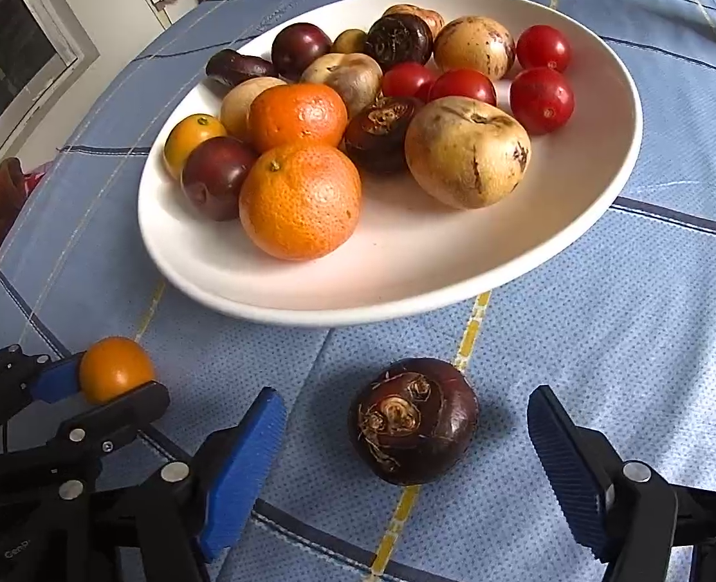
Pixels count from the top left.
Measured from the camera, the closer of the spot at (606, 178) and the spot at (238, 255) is the spot at (606, 178).
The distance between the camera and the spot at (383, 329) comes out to 14.9 cm.
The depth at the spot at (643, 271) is 12.6 cm.
